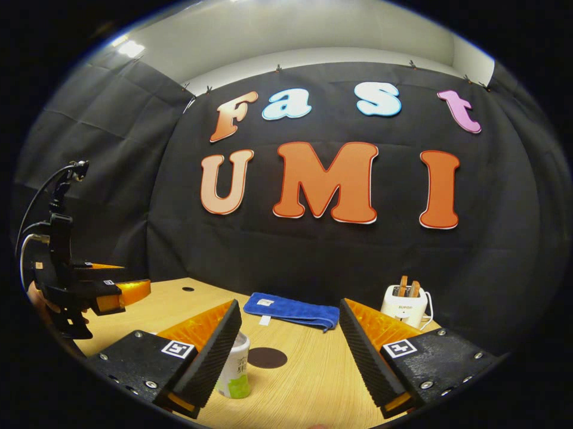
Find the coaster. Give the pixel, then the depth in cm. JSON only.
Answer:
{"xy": [267, 357], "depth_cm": 31.0}

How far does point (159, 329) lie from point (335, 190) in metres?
0.71

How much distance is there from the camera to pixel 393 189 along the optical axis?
55.4cm

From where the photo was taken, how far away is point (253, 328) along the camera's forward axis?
1.493 feet

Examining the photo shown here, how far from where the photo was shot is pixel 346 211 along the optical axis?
604mm

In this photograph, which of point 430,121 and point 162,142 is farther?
point 162,142

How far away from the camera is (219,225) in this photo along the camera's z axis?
0.79 m

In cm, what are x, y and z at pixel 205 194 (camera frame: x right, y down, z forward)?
(-37.3, -10.5, 82.7)

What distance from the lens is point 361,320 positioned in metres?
0.10

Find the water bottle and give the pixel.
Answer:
(234, 373)

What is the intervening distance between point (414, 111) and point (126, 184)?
1.44 metres

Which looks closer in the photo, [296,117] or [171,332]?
[171,332]

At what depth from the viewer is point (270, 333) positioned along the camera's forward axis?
428 mm

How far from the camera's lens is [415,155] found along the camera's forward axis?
52.9cm

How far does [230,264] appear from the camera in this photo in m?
0.76

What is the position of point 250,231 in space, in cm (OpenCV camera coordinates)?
(-13.6, 7.4, 72.8)

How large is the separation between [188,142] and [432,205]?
1.26 metres

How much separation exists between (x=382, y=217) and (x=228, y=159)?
69.2 cm

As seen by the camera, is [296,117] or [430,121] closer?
[430,121]
